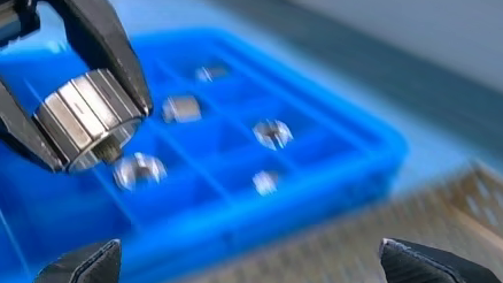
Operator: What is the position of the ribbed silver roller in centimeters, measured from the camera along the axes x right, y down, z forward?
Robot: (-3.5, -2.9, 14.4)
